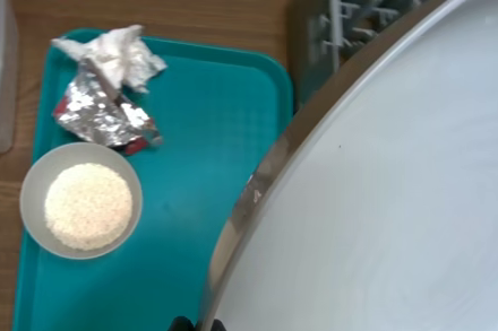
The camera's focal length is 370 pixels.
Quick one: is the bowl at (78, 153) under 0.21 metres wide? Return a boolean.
true
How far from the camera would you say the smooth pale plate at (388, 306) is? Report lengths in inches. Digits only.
5.3
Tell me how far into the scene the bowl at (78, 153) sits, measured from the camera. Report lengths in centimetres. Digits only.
39.0
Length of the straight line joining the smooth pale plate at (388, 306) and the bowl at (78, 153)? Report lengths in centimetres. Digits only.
33.4
